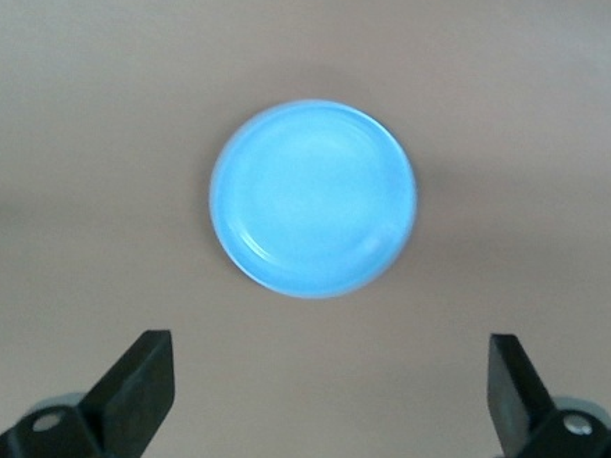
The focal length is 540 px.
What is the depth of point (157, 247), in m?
0.536
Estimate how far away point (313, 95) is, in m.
0.533
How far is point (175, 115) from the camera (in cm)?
51.7
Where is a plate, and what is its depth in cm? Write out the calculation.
Position in the image: (314, 190)
Opposite edges: (210, 199), (415, 199)
Size in the image = 415 - 210 = 205 px
True size ~ 20.2 cm
Distance = focal length * true size / size in the image = 540 * 20.2 / 205 = 53.2 cm
